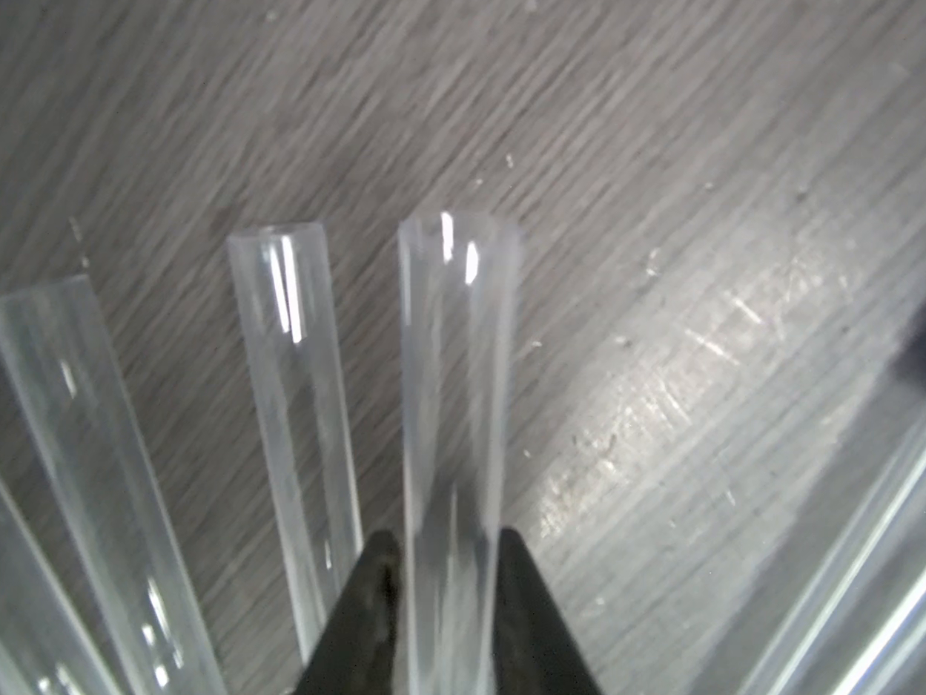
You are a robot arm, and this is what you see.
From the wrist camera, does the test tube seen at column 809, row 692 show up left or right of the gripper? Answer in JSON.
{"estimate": "right"}

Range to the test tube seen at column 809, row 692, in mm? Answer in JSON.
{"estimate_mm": 107}

